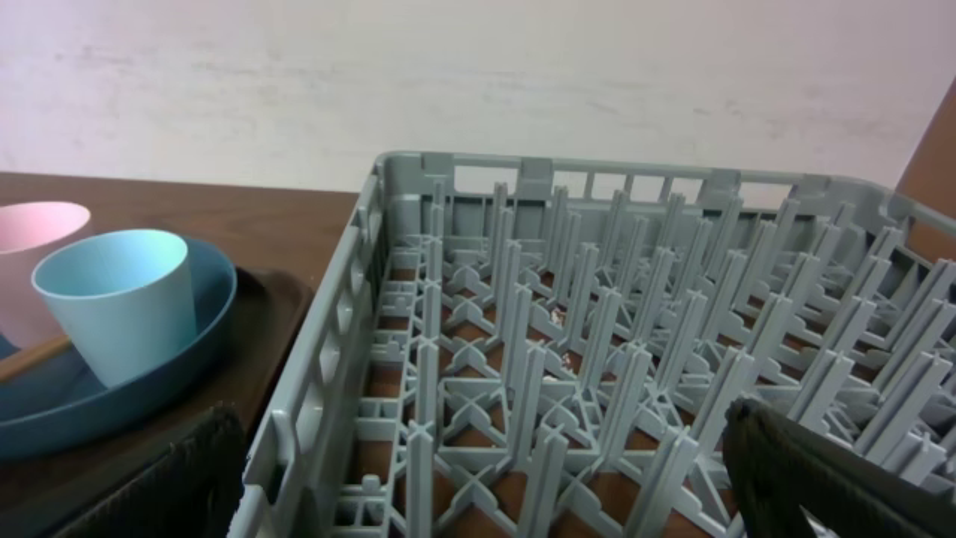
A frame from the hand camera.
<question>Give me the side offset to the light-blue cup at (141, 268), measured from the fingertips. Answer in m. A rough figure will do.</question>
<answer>0.21 meters left</answer>
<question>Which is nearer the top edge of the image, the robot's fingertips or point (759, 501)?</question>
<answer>the robot's fingertips</answer>
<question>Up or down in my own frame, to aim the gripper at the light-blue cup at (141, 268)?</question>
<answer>down</answer>
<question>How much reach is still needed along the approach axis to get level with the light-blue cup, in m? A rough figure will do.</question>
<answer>approx. 0.21 meters</answer>
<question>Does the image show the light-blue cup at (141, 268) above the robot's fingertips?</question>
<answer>yes</answer>
